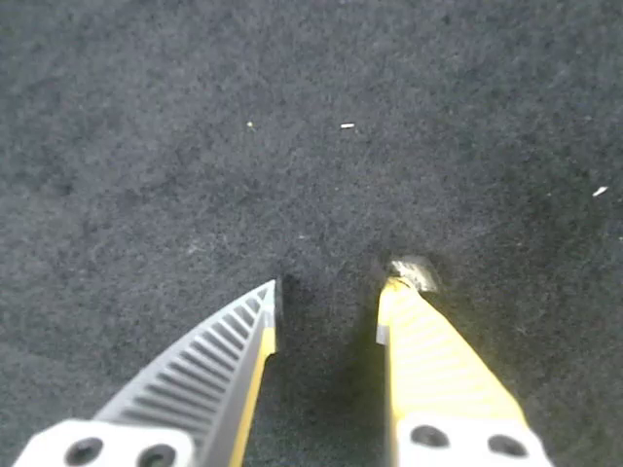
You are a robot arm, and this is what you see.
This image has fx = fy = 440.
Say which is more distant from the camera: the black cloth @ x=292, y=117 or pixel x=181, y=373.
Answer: black cloth @ x=292, y=117
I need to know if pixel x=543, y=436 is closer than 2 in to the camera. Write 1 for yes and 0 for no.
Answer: 0
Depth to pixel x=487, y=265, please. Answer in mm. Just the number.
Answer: 120
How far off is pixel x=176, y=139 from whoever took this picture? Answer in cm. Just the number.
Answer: 11.1
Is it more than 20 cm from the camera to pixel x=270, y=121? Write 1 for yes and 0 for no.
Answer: 0
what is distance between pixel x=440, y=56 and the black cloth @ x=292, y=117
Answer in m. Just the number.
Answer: 0.039
